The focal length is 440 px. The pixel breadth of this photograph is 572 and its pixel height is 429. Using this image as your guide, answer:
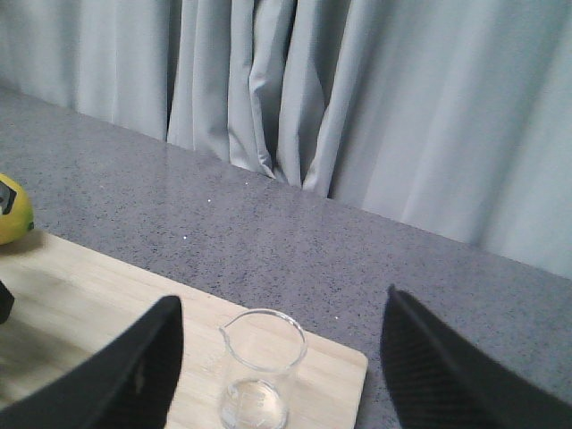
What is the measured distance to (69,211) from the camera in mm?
477

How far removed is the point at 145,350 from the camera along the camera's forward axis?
8.4cm

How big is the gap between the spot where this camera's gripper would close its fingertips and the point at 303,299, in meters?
0.304

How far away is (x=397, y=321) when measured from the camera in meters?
0.103

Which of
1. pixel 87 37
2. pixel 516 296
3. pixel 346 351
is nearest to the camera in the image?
pixel 346 351

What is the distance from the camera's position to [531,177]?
55.8cm

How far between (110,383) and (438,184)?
0.561m

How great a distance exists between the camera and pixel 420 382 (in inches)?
3.55

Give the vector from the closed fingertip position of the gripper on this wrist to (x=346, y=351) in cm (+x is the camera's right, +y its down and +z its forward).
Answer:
(4.3, 8.1, 22.0)

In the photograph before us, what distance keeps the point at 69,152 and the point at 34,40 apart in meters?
0.277

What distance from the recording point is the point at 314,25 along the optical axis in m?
0.552

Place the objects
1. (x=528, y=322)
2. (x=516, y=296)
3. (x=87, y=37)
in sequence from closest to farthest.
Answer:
(x=528, y=322), (x=516, y=296), (x=87, y=37)

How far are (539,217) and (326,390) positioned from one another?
409 mm

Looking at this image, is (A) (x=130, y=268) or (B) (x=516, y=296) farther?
(B) (x=516, y=296)

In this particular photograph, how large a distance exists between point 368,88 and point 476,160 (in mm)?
170

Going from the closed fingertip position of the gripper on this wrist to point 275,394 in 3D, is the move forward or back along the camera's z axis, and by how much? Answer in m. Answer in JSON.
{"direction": "forward", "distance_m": 0.143}

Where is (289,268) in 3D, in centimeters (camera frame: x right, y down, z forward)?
(0.0, 6.7, 45.9)

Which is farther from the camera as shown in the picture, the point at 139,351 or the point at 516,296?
the point at 516,296

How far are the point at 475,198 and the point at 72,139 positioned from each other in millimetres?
577

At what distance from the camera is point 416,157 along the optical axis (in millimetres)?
596

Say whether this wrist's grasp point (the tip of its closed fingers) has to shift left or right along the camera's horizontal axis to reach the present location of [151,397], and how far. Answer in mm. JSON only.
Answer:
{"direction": "left", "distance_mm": 28}

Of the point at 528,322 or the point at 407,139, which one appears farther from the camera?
the point at 407,139

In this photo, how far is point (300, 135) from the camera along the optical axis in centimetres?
62.2

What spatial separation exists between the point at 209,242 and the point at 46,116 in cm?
43.8

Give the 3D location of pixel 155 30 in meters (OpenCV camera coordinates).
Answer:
(-0.202, -0.262, 0.664)

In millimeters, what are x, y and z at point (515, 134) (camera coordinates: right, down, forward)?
(279, -86, 544)

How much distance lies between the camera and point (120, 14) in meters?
0.676
